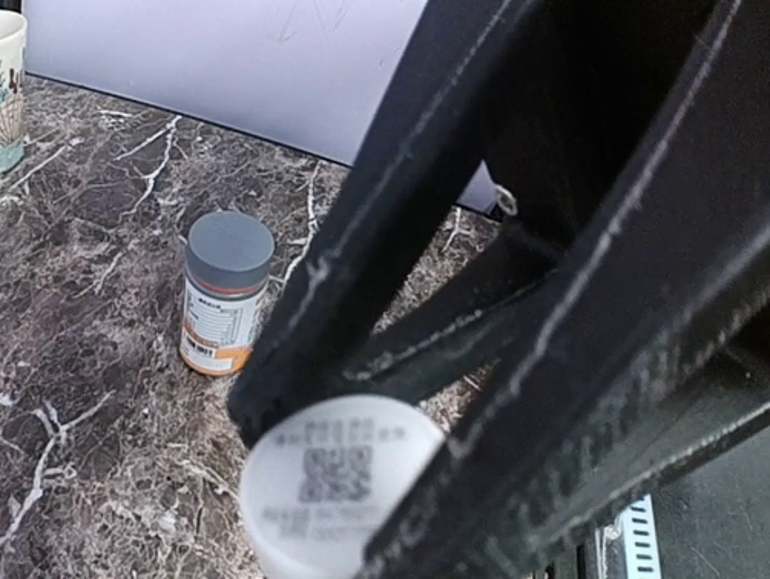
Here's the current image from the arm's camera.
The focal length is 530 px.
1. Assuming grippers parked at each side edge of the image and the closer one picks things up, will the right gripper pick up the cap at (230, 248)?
No
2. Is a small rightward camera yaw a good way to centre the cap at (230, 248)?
No
